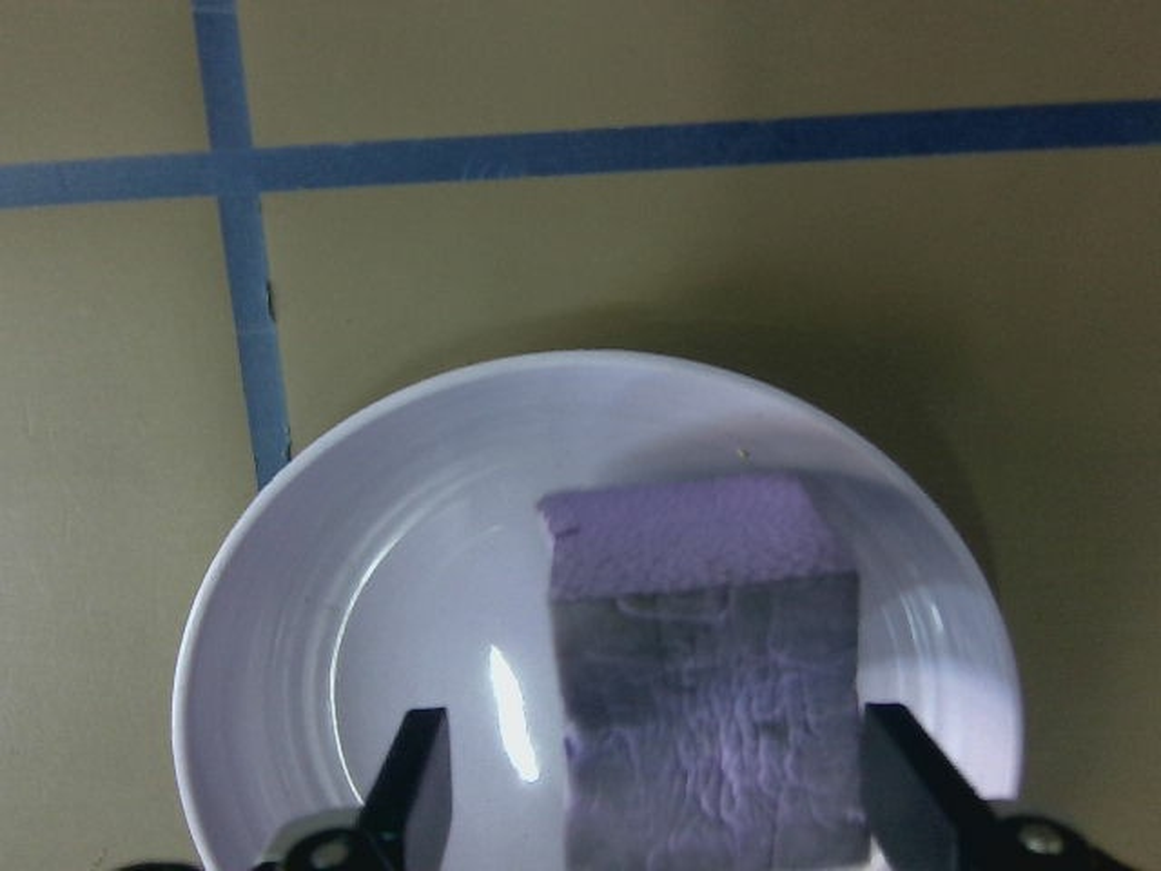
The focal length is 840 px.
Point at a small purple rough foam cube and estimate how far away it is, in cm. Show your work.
Position in the image: (702, 597)
Edges: (563, 687), (854, 666)
Size in pixels = √((854 − 563)² + (687 − 666)²) = 292 px
Real size ≈ 5.1 cm
Depth = focal length × real size ÷ size in pixels = 840 × 5.1 ÷ 292 = 14.7 cm
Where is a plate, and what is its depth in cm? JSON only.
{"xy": [376, 588], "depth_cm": 21.0}
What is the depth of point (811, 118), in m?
0.189
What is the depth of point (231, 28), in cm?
18.8
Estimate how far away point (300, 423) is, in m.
0.207
